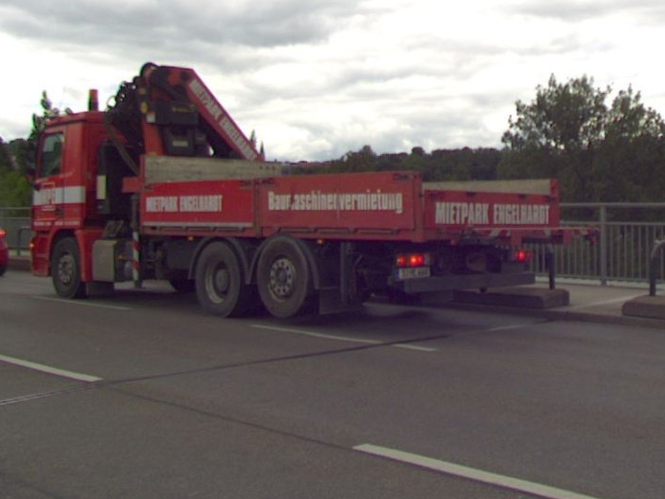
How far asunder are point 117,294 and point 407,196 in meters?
7.52

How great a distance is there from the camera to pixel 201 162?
14574 mm

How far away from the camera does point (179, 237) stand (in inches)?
540

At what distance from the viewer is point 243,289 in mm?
12359

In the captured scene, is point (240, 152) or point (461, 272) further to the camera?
point (240, 152)

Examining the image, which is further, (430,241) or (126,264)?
(126,264)

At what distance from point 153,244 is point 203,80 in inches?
107

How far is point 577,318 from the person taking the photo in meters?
11.5

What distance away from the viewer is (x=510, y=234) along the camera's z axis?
9.82m

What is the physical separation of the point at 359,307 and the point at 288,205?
57.8 inches

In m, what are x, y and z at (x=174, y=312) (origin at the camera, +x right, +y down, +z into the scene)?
(-2.00, 0.78, 12.66)

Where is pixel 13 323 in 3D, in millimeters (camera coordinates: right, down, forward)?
(-3714, 815, 11768)

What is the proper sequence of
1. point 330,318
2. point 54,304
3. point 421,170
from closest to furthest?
point 421,170 → point 330,318 → point 54,304

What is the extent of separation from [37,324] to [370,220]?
4256 millimetres

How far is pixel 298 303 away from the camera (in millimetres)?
11339

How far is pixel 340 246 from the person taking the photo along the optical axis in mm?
10867

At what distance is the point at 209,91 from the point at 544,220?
20.8 ft

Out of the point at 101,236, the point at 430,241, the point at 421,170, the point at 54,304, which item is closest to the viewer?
the point at 421,170

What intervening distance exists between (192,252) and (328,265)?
2878 mm

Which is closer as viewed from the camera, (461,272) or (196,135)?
(461,272)

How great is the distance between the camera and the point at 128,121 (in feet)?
48.8

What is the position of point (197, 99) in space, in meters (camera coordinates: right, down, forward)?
(-2.10, -2.31, 15.03)

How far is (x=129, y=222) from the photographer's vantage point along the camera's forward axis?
14114 millimetres
